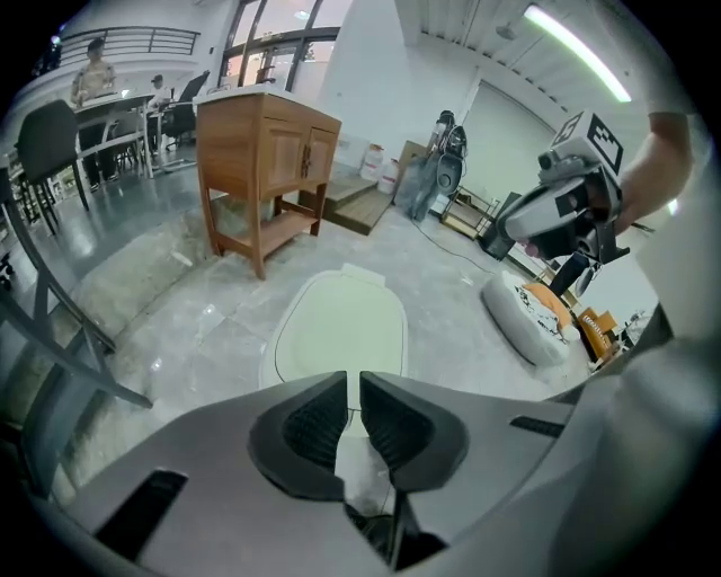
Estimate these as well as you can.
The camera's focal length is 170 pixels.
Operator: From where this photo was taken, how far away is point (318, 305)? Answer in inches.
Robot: The depth is 11.2 in.
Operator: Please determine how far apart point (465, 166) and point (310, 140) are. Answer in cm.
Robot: Around 289.0 cm.
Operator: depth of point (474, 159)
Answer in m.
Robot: The camera is 2.022 m from point (474, 159).
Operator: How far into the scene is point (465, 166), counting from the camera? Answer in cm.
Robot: Somewhere near 213.1 cm.
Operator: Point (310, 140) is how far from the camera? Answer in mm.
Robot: About 565 mm.
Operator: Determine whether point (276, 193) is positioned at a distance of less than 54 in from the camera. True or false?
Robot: True
